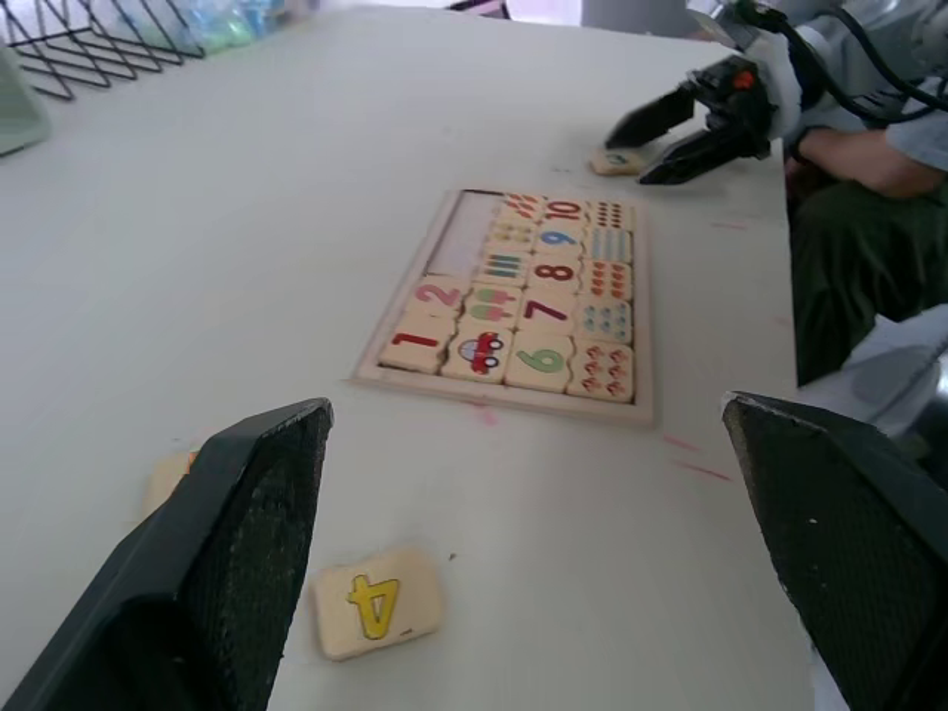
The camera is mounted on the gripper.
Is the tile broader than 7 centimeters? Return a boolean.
False
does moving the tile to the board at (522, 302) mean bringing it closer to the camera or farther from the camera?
Farther
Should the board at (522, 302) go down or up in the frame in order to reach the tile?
Down
